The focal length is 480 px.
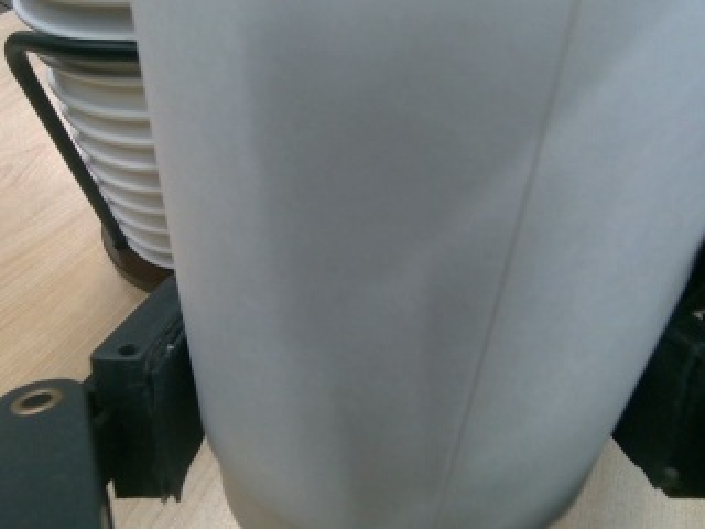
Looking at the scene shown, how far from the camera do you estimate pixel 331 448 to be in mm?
62

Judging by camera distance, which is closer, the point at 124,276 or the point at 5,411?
the point at 5,411

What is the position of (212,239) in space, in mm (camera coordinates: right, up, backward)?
(-16, 3, -54)

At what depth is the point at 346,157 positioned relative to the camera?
0.140ft

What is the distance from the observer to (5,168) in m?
0.293

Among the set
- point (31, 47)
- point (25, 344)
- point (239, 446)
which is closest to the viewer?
point (239, 446)

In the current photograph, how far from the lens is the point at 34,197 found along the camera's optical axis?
0.278m

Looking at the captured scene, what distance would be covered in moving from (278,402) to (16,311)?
0.226 metres

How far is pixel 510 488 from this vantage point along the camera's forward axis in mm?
66

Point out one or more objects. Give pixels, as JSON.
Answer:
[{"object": "black wire holder", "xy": [42, 100]}]

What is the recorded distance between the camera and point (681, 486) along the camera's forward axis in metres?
0.073

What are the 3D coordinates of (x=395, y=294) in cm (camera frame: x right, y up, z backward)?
(0.4, -0.3, -4.9)

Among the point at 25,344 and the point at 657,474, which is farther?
the point at 25,344

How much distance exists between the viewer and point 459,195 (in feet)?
0.142

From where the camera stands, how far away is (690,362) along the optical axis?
6.8cm

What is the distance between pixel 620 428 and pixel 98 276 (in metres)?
0.242

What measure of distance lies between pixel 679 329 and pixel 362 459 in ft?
0.167

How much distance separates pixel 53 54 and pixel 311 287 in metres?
0.153
